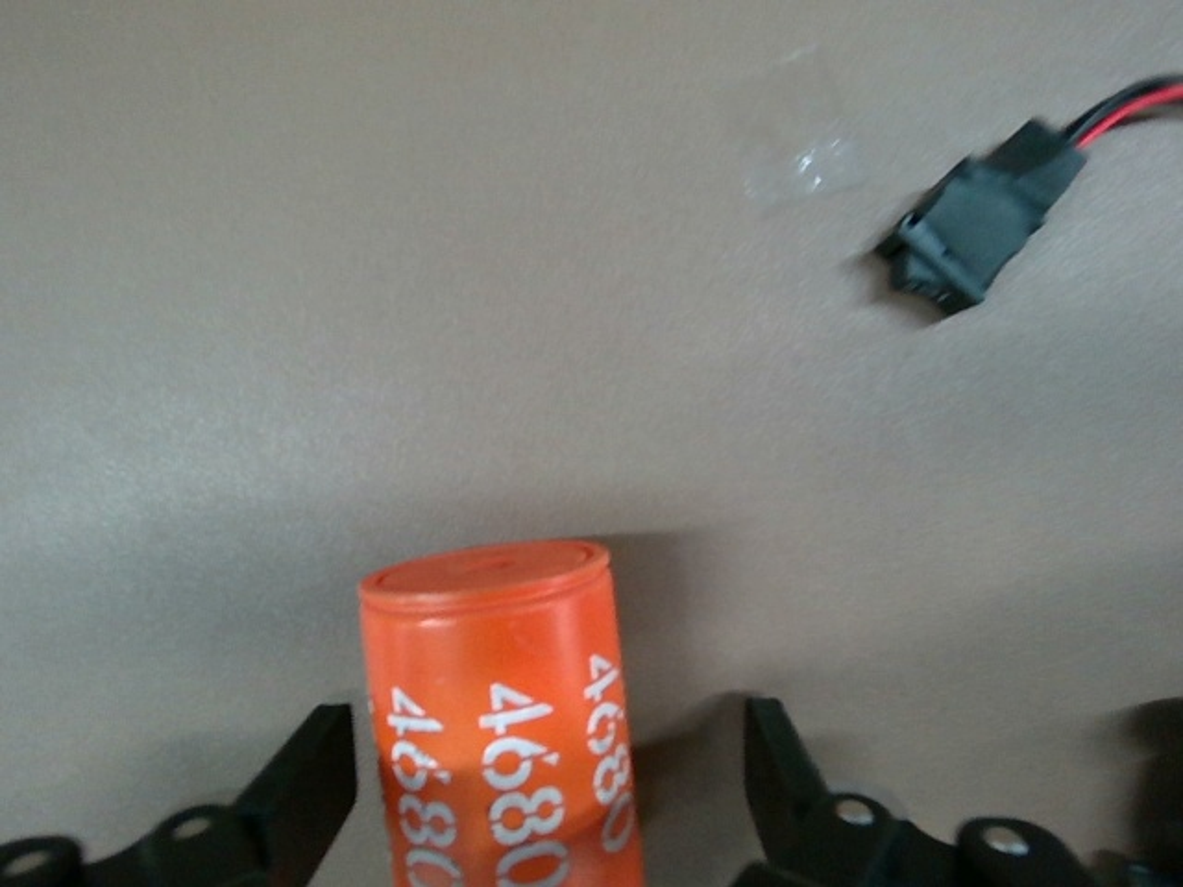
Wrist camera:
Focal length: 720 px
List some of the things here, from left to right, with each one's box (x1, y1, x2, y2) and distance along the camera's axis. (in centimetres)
orange cylindrical battery: [360, 541, 643, 887]; 11.2 cm
clear plastic piece: [723, 46, 865, 209]; 14.7 cm
black cable connector: [876, 120, 1085, 314]; 13.3 cm

